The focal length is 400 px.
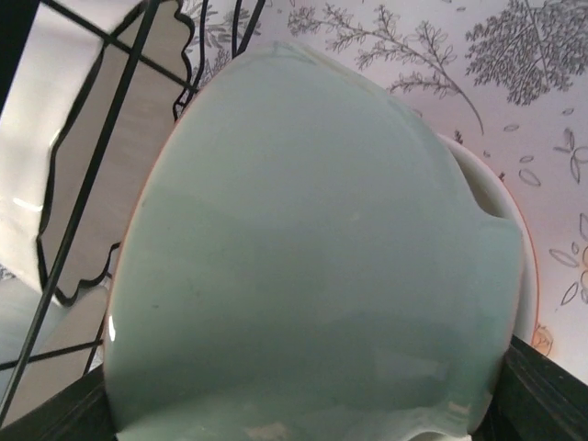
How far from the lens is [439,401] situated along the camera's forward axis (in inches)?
3.18

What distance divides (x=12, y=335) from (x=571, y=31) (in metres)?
0.26

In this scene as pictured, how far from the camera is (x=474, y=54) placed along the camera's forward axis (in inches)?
7.23

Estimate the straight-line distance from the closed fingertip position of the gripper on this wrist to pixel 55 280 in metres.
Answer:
0.09

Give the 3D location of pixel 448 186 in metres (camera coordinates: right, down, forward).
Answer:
(0.034, -0.007, 0.088)

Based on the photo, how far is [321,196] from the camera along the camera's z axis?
8.1cm

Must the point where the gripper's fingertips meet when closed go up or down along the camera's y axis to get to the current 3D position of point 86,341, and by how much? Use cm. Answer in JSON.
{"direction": "down", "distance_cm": 2.1}

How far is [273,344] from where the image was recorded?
0.262 feet

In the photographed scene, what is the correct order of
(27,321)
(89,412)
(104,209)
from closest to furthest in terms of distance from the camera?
(89,412) < (27,321) < (104,209)

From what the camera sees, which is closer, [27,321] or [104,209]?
[27,321]

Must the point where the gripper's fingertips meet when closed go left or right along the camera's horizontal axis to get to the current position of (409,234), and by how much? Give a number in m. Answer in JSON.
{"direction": "right", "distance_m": 0.022}

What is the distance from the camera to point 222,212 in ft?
0.26

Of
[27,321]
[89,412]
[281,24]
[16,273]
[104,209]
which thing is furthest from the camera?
[281,24]

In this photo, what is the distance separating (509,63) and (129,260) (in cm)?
18.1

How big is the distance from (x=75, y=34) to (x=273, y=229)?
0.303 ft

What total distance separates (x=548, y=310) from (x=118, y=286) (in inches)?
6.39

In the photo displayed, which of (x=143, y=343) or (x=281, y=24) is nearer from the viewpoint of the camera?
(x=143, y=343)

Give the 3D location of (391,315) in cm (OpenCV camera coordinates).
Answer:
(2.0, 1.9, 8.0)

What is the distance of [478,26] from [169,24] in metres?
0.14

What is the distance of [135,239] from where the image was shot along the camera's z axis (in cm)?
7.6

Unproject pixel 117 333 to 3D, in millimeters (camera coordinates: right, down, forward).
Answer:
(-35, 22, 77)

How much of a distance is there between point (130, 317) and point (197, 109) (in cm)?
4.3

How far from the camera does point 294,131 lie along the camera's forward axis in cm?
8.2

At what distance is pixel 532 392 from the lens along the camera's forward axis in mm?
72

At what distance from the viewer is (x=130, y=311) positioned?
3.02 inches

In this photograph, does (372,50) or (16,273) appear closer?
(16,273)

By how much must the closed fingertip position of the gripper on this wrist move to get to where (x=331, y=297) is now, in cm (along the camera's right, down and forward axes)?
(0.6, -1.9, -1.6)
